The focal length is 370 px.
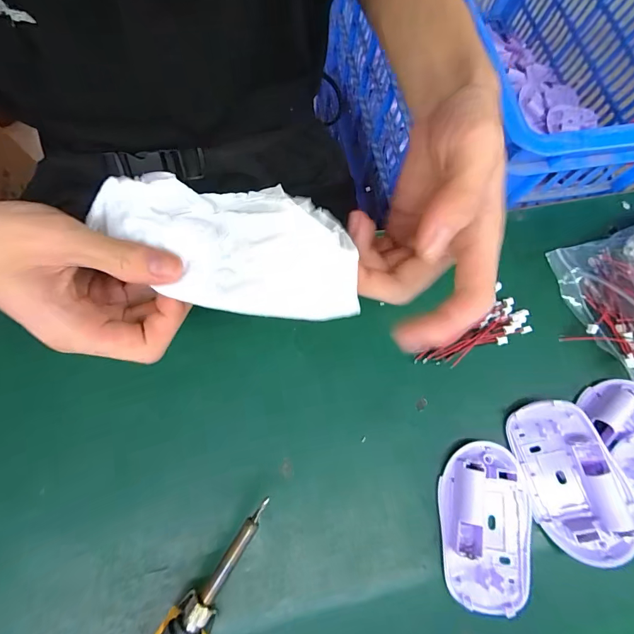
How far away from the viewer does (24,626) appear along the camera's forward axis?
9.16 inches

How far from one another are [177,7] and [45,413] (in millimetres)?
286

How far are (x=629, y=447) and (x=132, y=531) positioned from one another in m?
0.34

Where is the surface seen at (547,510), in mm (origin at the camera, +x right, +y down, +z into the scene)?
(155, 128, 266)

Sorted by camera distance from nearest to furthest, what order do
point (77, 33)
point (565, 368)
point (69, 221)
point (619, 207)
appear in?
point (69, 221), point (77, 33), point (565, 368), point (619, 207)

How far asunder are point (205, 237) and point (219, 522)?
18.3 cm

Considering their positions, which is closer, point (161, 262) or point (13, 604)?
point (161, 262)

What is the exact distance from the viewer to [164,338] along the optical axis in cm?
19.6

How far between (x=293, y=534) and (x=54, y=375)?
20.4 cm

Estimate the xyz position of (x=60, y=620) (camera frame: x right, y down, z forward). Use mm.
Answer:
(-154, 180, 234)

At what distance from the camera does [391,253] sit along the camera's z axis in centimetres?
22.4

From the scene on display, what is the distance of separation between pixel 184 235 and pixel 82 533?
205 millimetres

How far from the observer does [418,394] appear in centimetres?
28.6

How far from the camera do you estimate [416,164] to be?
0.738 ft

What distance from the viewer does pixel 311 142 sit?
0.37 m

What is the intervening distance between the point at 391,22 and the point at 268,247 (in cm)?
21.4

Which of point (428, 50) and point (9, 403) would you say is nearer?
point (428, 50)

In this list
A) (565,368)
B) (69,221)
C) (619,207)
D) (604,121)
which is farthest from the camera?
(604,121)

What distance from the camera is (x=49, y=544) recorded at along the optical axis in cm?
24.5

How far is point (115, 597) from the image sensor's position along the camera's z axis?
0.24 metres

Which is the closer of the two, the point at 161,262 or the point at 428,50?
the point at 161,262

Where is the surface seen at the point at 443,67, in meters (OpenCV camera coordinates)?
(0.077, -0.155, 0.216)

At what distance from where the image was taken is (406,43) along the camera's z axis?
24.3 centimetres
